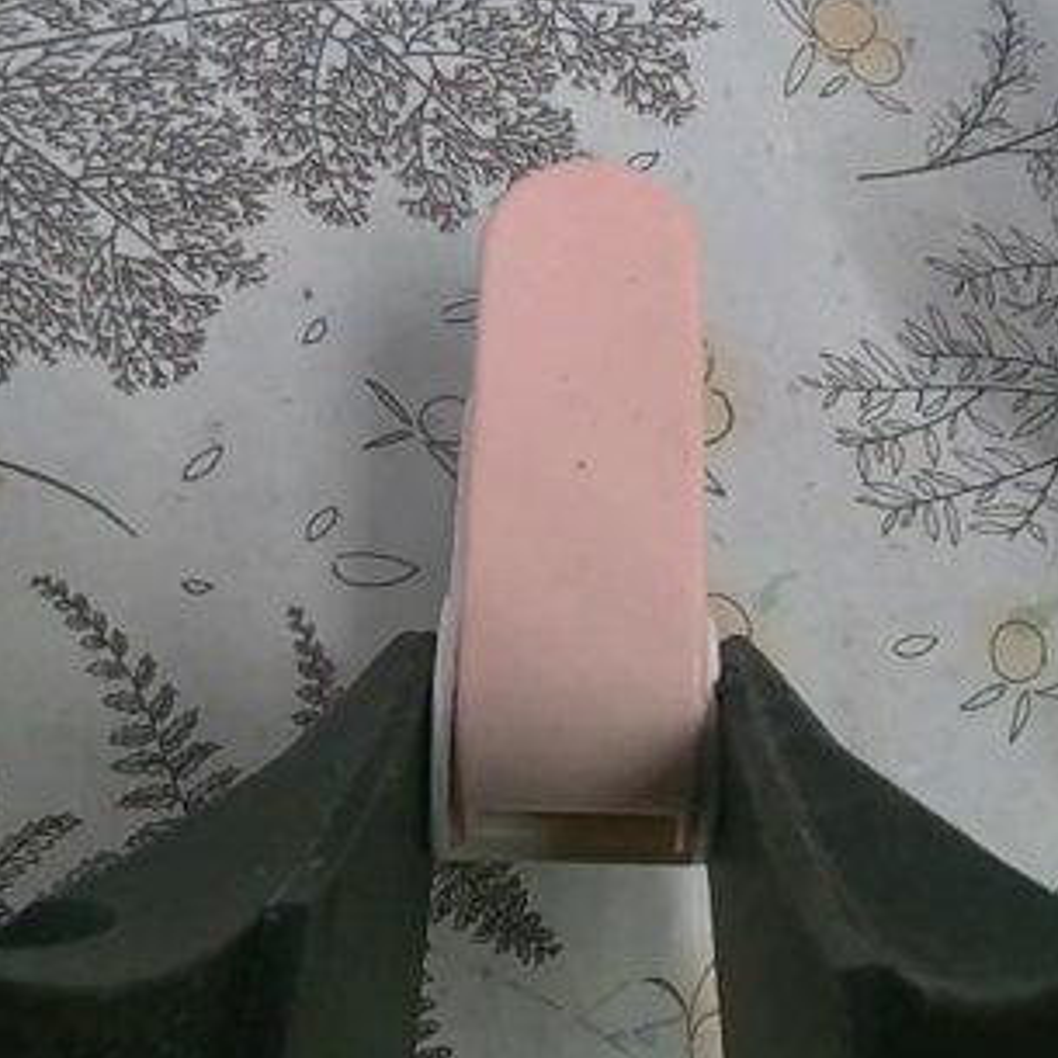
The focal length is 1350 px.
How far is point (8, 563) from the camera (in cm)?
15.1
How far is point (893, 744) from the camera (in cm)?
16.9
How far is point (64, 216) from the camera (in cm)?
16.3
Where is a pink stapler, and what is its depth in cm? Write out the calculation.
Pixel: (577, 445)
Edges: (574, 161), (574, 862)
Size in pixels = 862 - 161 = 701 px
True size ~ 7.5 cm
Distance = focal length * true size / size in pixels = 1350 * 7.5 / 701 = 14.4 cm
